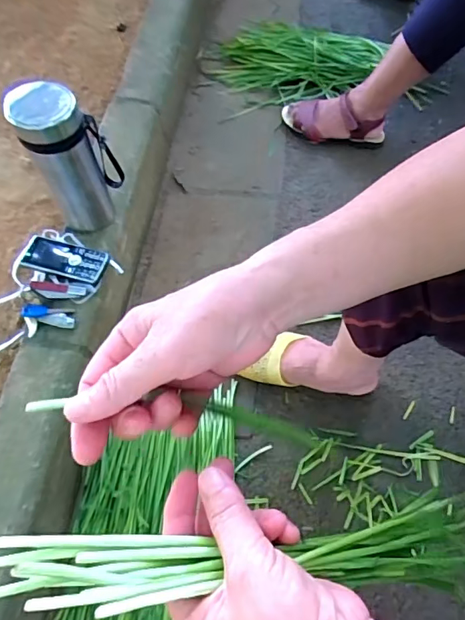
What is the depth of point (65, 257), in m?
0.704
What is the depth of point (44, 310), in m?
0.674
